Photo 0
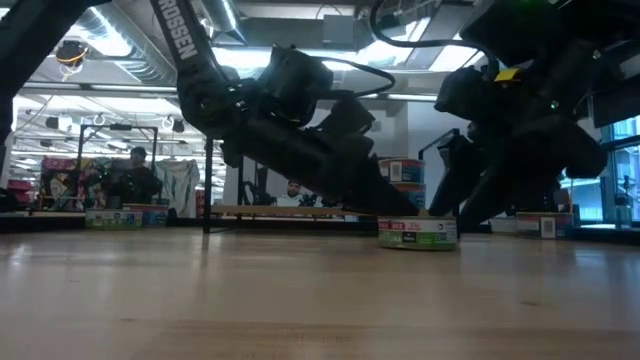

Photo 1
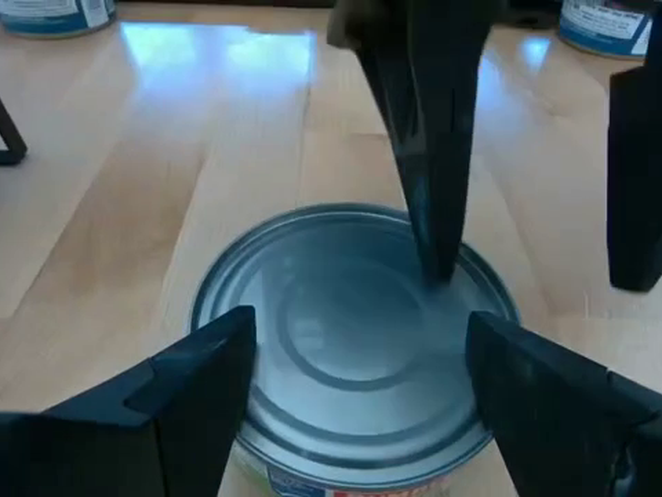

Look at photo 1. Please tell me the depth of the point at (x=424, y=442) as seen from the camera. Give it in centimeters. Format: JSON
{"value_cm": 9.8}

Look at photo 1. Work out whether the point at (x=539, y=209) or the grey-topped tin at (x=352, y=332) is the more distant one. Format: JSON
{"value": "point at (x=539, y=209)"}

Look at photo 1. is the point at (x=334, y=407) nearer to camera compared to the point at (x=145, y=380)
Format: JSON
{"value": false}

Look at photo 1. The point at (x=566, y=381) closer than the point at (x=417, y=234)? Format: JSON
{"value": true}

